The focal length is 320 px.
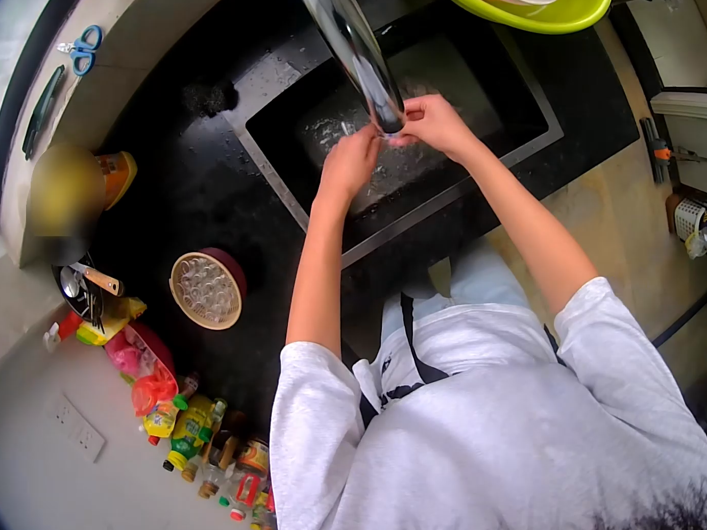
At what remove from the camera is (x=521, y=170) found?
18.86 inches

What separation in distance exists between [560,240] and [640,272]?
1712 millimetres

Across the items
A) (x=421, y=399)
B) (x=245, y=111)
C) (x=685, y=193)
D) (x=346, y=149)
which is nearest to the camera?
(x=421, y=399)

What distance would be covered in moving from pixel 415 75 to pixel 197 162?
47.8 cm

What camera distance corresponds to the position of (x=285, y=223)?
570mm

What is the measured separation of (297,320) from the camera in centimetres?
37.2

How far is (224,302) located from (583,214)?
60.48 inches

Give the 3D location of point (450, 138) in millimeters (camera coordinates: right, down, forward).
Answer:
(119, -161, 362)

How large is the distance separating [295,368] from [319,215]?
0.637ft

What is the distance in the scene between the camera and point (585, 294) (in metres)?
0.27

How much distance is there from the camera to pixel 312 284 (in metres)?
0.38

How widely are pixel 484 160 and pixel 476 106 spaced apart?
0.34 metres

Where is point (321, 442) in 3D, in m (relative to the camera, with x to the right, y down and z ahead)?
(-0.036, 0.168, 0.267)

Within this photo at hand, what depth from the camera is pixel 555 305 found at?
31.2 centimetres

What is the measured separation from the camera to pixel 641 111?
3.075ft

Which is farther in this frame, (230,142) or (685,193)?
(685,193)

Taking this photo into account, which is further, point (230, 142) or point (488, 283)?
point (488, 283)

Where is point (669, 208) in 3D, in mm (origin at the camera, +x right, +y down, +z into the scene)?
(1783, -325, 1086)

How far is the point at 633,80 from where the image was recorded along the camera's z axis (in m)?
0.87

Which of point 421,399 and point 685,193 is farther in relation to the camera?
point 685,193

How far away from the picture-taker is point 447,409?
31.6cm

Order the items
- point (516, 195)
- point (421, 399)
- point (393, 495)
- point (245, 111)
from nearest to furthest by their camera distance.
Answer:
point (393, 495) → point (516, 195) → point (421, 399) → point (245, 111)

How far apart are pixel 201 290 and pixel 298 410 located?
38.1cm
